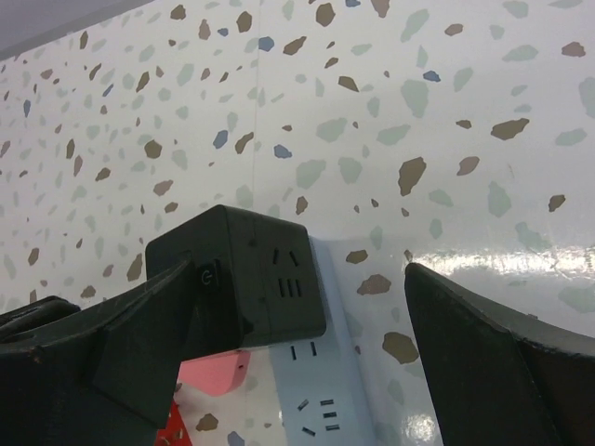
Q: Judging sizes from this photo as if everything were the same distance away, would you underestimate or overestimate the size of the pink plug relative to the black cube located at 251,274?
1. underestimate 2. overestimate
A: 1.
Q: From which side of the photo should a sideways-moving cover start so that the pale blue power strip stays visible longer than the pink plug, left or right?
1. right 2. left
A: 2.
Q: When a scanner sweeps this picture from top to bottom, does it reach the black cube located at 251,274 later than the pink plug?
1. yes 2. no
A: 2.
Q: To crop the pale blue power strip out of this picture while leaving the pink plug in, which edge, right or left, should the crop come from?
1. right 2. left
A: 1.
Q: Is the claim 'the black cube located at 251,274 is nearer the camera than the pink plug' true?
1. no 2. yes
A: 2.
Q: Picture a shutter sliding down over the image from the top. Which gets covered first: the pale blue power strip or the black cube located at 251,274?
1. the pale blue power strip 2. the black cube
A: 2.
